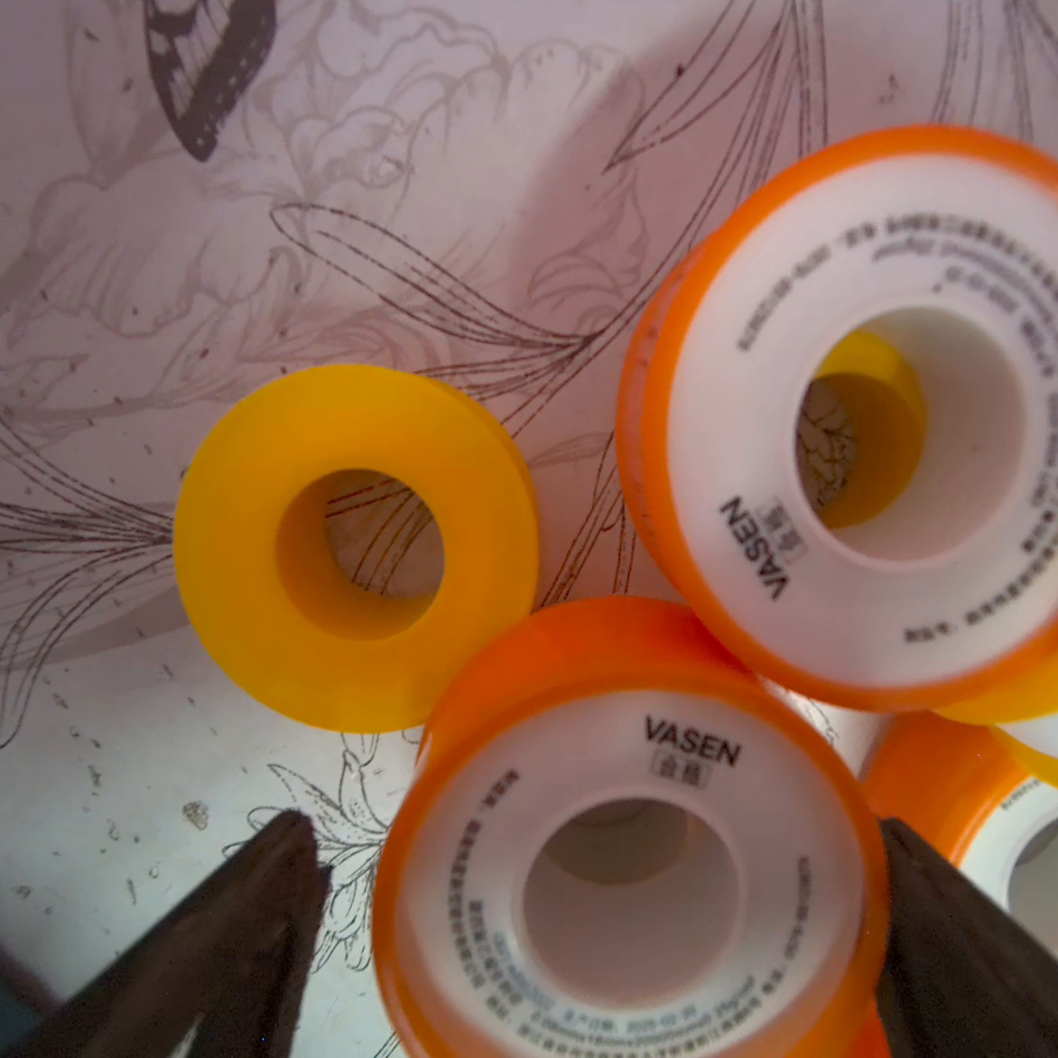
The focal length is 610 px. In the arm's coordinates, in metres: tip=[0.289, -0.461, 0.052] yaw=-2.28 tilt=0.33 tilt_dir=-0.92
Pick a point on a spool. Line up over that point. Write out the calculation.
Spool: at (352, 657)
Spot straight below the gripper: (580, 728)
Gap right in the picture ~ -0.039 m
Gap up in the picture ~ 0.026 m
Picture right, in the arm's axes = (cos(yaw), sin(yaw)) = (cos(-2.28), sin(-2.28)) = (-0.651, -0.759)
Picture up, in the arm's axes = (-sin(yaw), cos(yaw)) = (0.759, -0.651)
Move = gap right * picture right + gap up * picture up = -0.039 * (-0.651, -0.759) + 0.026 * (0.759, -0.651) = (0.045, 0.013) m
New position = tip + move = (0.289, -0.461) + (0.045, 0.013) = (0.334, -0.448) m
Length of the move = sqrt(0.045**2 + 0.013**2) = 0.047 m
Lined up to begin with (within 0.02 m)? 0.047 >= 0.02, so no
